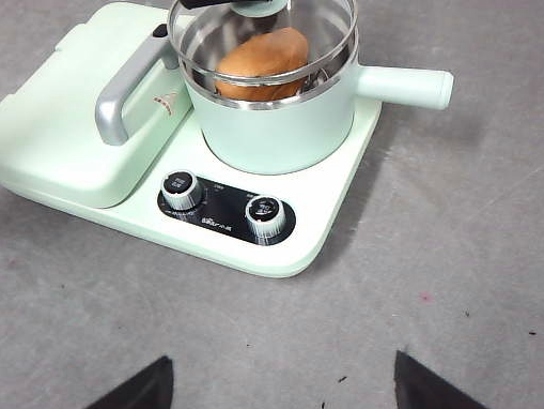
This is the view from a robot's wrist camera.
The gap from the gripper tips to the brown potato at x=264, y=56 is around 13.9 in.
The left-right offset of the appliance at x=252, y=241 with respect to the end effector is 1.0 in left.
For the fingertips to be even with the appliance at x=252, y=241, the arm must advance 11.3 in.
